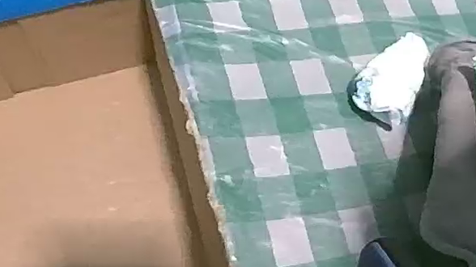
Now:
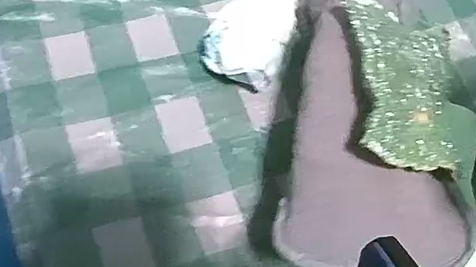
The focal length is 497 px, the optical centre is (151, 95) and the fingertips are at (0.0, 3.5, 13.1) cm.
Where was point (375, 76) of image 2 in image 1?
out of view
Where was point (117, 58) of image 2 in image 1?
[284, 89]
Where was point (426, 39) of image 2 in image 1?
out of view
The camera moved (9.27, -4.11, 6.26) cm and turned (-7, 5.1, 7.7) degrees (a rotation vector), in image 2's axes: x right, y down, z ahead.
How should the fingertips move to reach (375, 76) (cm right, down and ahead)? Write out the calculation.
Same point in image 1: out of view, so can't triangulate
Depth by eye ≈ 22.9 cm
Right of the camera ≈ 11.1 cm
Down from the camera ≈ -1.0 cm
From the fingertips = (right, down, depth) − fingertips = (11.1, -1.0, 22.9) − (0.0, 3.5, 13.1) = (11.1, -4.5, 9.8) cm
Is that point where the fingertips would close? no
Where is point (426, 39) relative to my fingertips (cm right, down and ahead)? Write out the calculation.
Same point in image 1: out of view, so can't triangulate
Depth by eye ≈ 26.7 cm
Right of the camera ≈ 16.7 cm
Down from the camera ≈ -3.4 cm
From the fingertips = (right, down, depth) − fingertips = (16.7, -3.4, 26.7) − (0.0, 3.5, 13.1) = (16.7, -6.9, 13.6) cm
Is that point where the fingertips would close? no
